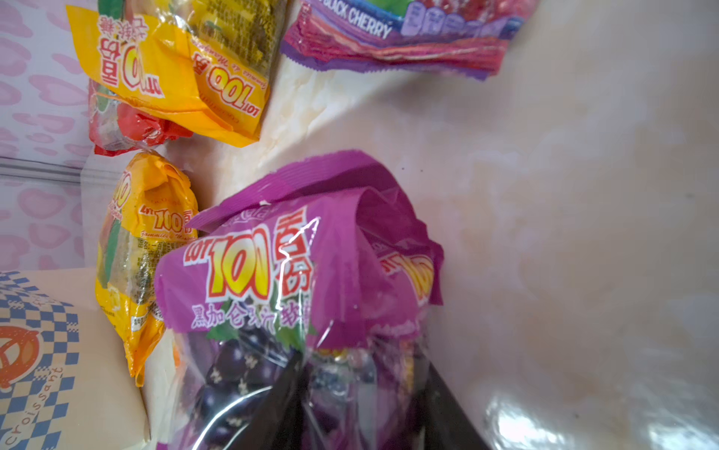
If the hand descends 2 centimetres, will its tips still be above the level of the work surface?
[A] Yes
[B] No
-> [A]
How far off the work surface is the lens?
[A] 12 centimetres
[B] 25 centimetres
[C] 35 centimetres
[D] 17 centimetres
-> [A]
